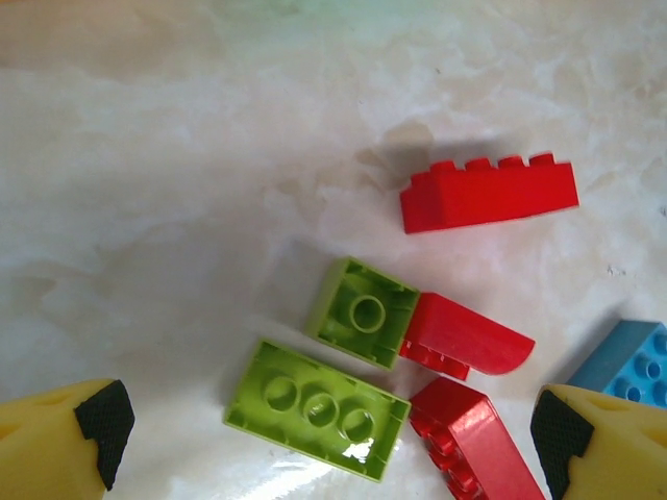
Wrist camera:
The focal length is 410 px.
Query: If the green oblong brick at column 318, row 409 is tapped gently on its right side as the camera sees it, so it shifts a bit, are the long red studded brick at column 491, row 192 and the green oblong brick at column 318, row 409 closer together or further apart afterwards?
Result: further apart
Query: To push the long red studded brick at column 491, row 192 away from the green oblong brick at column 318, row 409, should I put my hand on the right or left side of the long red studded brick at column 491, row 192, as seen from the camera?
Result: left
